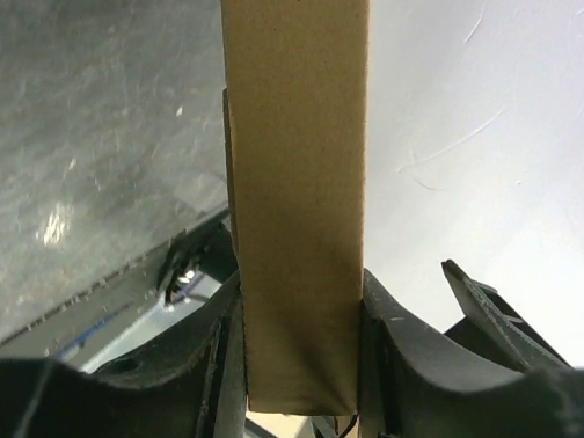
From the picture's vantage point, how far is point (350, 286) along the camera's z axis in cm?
11.1

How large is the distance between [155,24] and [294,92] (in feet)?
0.57

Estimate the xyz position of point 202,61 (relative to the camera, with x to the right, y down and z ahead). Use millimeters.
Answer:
(-61, -106, 307)

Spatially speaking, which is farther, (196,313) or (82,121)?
(82,121)

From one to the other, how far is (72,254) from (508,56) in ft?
2.23

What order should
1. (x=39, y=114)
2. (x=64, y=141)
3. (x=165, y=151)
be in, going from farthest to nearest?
(x=165, y=151) → (x=64, y=141) → (x=39, y=114)

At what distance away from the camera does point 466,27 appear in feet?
2.27

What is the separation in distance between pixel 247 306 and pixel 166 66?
0.20 meters

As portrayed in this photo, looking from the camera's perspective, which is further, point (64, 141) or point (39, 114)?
point (64, 141)

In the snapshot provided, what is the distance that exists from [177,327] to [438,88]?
0.72 metres

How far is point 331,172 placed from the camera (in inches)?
4.00

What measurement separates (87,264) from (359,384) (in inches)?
10.19

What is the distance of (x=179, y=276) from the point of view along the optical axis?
1.647ft

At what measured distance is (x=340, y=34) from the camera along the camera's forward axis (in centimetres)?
9.2

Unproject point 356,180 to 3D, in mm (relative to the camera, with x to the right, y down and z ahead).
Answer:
(15, -9, 103)

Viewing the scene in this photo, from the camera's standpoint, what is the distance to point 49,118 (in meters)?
0.20

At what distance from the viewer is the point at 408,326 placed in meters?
0.10

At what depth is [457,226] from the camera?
78.5 cm

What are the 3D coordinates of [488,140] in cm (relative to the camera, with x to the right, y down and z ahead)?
(32.3, -12.9, 73.2)

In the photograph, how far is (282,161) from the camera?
100 mm

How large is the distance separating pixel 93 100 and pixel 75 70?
0.03 metres

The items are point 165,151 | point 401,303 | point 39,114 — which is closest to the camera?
point 401,303
